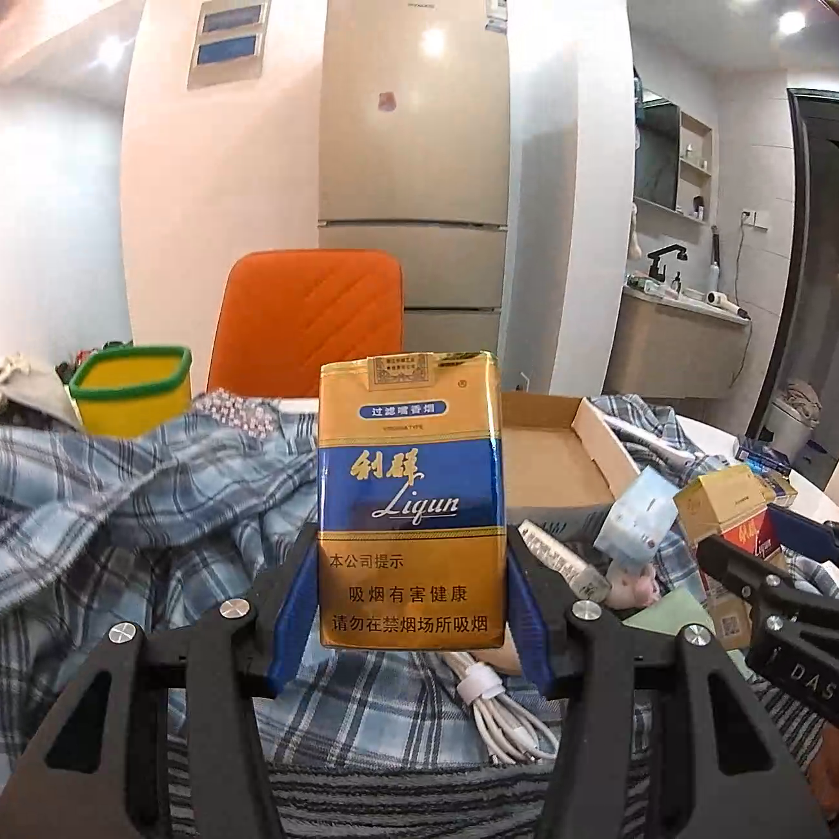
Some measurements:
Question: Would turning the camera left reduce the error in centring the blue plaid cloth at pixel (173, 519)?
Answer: yes

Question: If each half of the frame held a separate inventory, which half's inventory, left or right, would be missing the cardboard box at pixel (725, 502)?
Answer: left

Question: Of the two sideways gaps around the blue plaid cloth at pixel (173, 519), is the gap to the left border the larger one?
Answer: no

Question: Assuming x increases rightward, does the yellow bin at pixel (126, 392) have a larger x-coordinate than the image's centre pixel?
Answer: no

